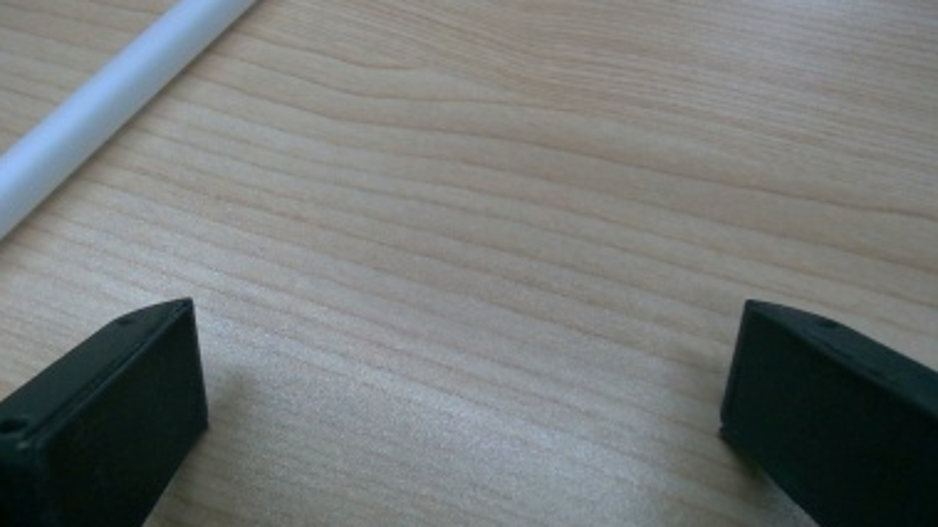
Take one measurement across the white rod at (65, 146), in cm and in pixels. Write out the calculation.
Physical size ≈ 1.2 cm
Edge pixels: (42, 121), (81, 163)
Apparent size = √((81 − 42)² + (163 − 121)²) = 57 px
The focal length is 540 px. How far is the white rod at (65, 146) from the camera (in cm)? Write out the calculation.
Depth = focal length × physical size / apparent size = 540 × 1.2 / 57 = 11.4 cm
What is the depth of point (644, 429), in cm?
9.9
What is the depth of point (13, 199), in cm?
11.4
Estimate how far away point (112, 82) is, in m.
0.126
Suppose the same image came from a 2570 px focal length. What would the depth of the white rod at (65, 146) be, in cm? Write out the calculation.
Depth = focal length × physical size / apparent size = 2570 × 1.2 / 57 = 54.1 cm
